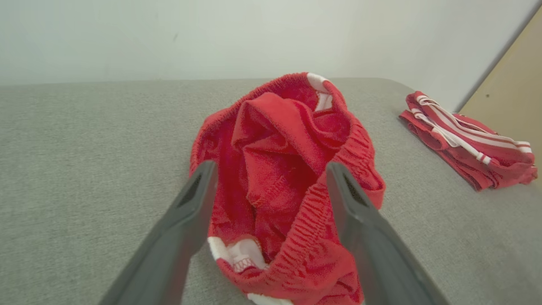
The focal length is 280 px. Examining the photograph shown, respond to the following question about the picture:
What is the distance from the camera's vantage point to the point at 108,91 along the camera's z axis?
1.047ft

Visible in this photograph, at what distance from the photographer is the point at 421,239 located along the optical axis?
0.27m

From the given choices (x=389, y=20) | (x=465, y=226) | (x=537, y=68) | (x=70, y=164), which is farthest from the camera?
(x=537, y=68)

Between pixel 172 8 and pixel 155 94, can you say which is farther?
pixel 172 8

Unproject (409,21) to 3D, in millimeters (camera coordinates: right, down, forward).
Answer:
(384, -365, 767)

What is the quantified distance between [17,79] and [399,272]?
59.1 cm

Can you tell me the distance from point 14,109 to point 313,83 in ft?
0.96

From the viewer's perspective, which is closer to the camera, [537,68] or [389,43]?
[389,43]

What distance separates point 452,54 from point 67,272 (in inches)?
46.35

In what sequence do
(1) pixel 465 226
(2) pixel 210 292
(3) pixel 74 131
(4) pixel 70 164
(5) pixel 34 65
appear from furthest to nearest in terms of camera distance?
1. (5) pixel 34 65
2. (1) pixel 465 226
3. (3) pixel 74 131
4. (4) pixel 70 164
5. (2) pixel 210 292

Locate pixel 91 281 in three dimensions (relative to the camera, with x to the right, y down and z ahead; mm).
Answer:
(-111, 80, 158)

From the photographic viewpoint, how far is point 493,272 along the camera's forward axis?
0.27 metres

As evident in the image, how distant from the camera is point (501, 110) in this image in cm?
108.6

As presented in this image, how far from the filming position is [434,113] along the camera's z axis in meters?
0.42

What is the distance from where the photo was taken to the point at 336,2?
62.4cm

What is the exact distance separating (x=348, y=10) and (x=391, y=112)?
32.4 cm

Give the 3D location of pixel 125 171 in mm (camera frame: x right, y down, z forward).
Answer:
(-125, 16, 228)

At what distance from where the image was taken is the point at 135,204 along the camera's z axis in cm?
20.5

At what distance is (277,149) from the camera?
181mm

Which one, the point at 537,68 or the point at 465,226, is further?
the point at 537,68

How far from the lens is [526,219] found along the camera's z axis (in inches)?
13.83

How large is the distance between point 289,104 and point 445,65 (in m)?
1.04

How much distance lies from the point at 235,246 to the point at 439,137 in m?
0.35
